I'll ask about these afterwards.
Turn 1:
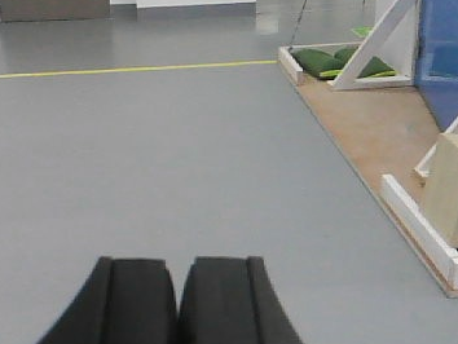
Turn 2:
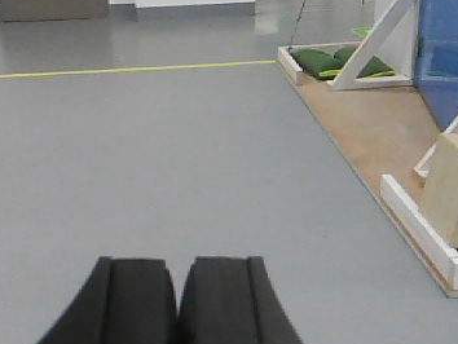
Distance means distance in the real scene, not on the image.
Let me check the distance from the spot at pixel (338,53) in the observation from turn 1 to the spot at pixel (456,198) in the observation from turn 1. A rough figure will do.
roughly 2.1m
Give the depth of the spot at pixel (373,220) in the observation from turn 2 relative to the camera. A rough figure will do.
roughly 2.0m
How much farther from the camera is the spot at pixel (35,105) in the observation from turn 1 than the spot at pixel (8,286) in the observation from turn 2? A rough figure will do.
1.4m
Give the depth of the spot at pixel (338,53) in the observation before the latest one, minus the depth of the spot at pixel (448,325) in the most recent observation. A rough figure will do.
2.0m
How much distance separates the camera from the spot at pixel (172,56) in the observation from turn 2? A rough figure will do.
roughly 3.9m
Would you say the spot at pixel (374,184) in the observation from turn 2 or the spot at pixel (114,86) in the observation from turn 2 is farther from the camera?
the spot at pixel (114,86) in the observation from turn 2
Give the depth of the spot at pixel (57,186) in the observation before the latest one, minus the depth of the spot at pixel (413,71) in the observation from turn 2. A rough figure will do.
-0.9m
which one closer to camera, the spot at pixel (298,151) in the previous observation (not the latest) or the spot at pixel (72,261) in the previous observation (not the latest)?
the spot at pixel (72,261) in the previous observation (not the latest)
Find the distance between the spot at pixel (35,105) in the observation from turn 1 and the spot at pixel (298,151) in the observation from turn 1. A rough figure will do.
roughly 1.4m
